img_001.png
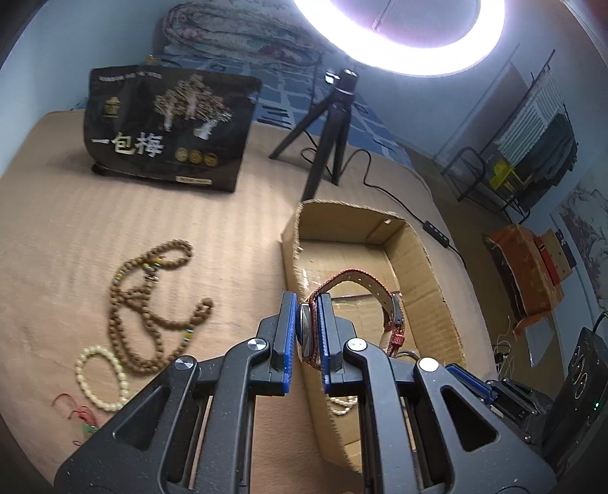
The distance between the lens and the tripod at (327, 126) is 269 mm.
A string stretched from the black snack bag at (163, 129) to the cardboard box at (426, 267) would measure 363 mm.
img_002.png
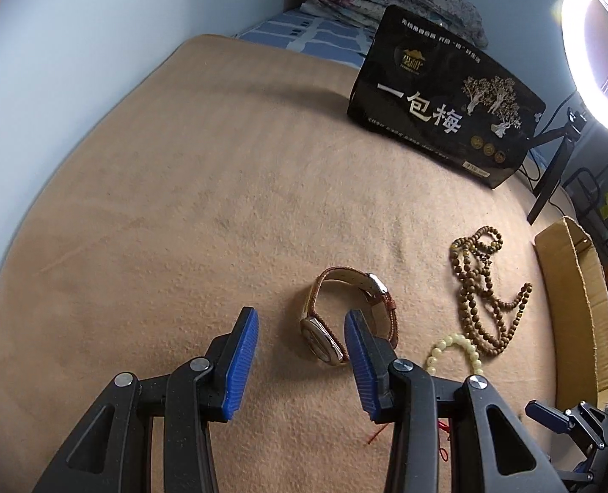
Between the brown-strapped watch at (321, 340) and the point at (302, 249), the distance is 65 mm.
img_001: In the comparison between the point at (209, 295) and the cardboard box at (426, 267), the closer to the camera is the point at (209, 295).
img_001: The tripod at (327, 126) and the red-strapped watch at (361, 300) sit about 218 mm from each other.
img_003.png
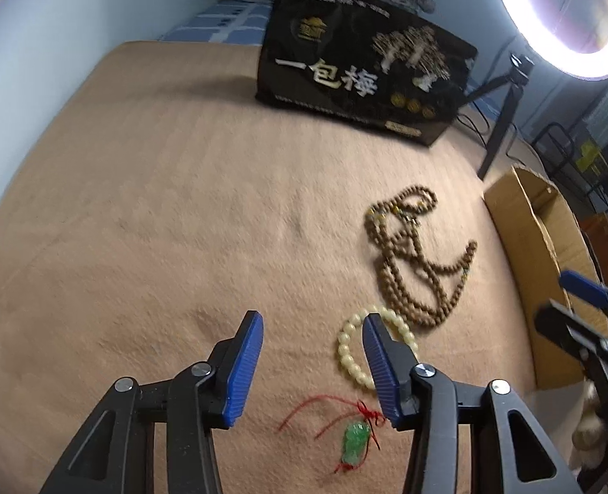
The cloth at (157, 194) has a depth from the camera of 184 mm.
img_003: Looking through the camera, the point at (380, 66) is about 233 mm away.
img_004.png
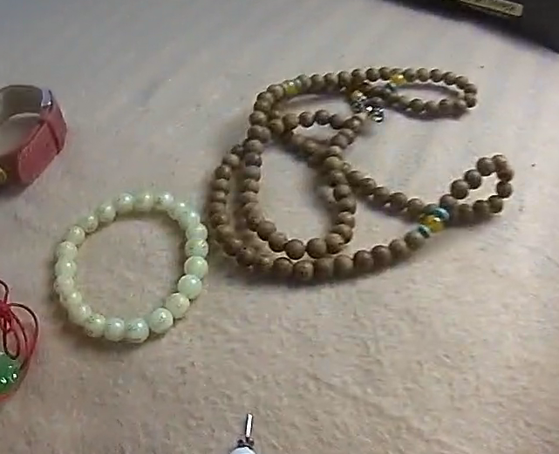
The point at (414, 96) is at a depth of 239 mm.
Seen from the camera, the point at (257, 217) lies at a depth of 183 mm.
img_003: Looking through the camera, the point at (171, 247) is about 168 mm away.
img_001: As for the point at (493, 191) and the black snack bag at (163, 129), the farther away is the point at (493, 191).
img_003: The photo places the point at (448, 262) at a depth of 216 mm.
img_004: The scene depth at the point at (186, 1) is 316 mm.
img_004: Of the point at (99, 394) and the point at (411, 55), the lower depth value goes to the point at (99, 394).
